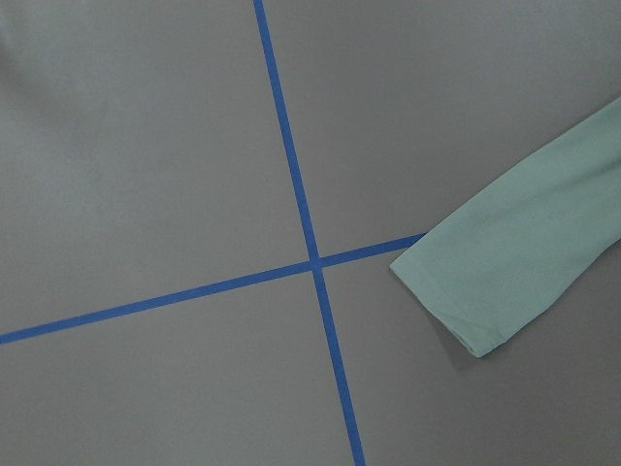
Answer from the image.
- I need the actual distance from the point at x=24, y=125 to the point at x=324, y=291, not the on-screen one.
A) 164.4 cm
B) 80.7 cm
C) 39.6 cm
- C)
- Checking: how far is the point at x=405, y=149 from the point at x=165, y=437?
A) 19.2 cm
B) 37.5 cm
- B)
- is the point at x=24, y=125 behind the point at x=165, y=437 depth-wise
A) No
B) Yes
- B)
- Distance of the point at x=604, y=268 from the lens?
A) 79.2 cm
B) 150.1 cm
C) 41.8 cm
- C)
- Is the point at x=508, y=47 more distant from the camera than 80 cm?
A) No
B) Yes
- A)
- I want to know how far the point at x=405, y=149 is from the camera.
A) 82.4 cm
B) 45.9 cm
- B)
